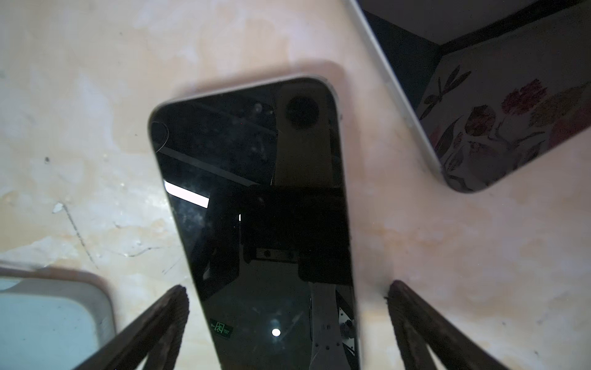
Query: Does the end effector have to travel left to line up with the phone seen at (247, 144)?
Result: yes
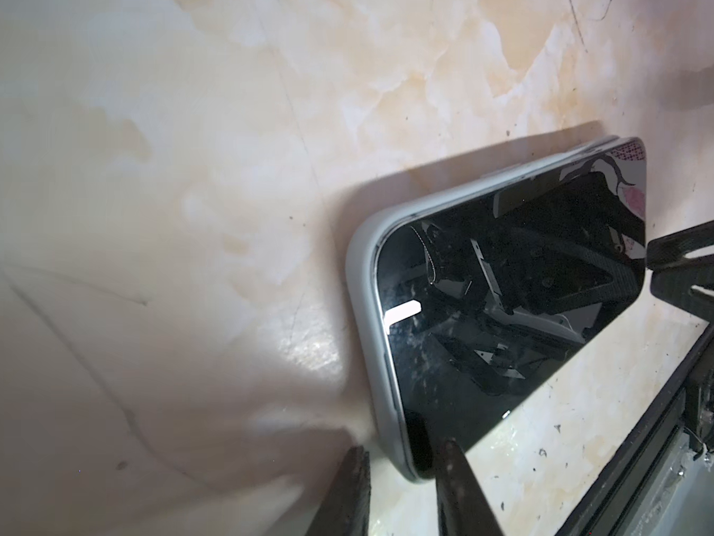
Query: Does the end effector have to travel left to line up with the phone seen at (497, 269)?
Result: no
